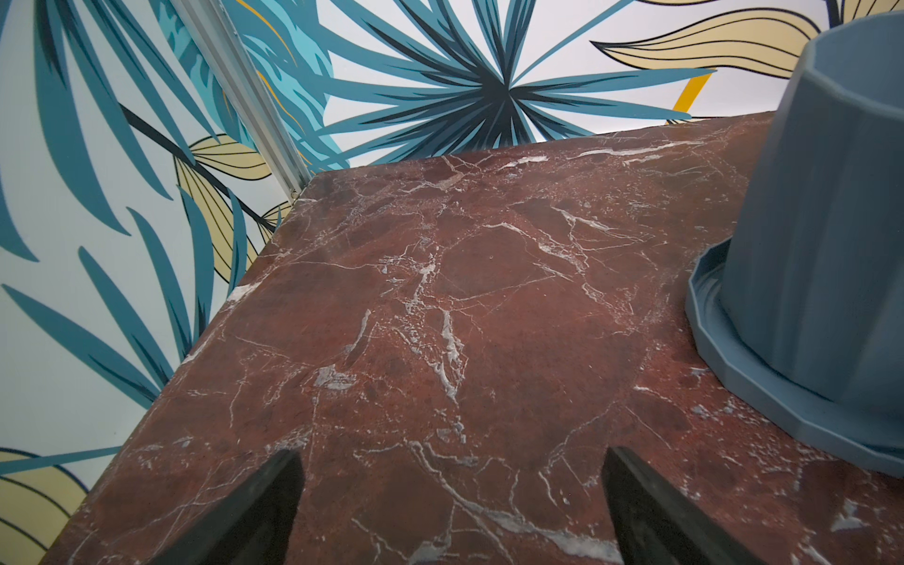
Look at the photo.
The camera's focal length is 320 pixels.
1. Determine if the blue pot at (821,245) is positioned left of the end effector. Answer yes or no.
no
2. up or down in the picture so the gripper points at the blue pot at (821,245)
up
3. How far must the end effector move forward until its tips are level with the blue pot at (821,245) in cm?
4.7
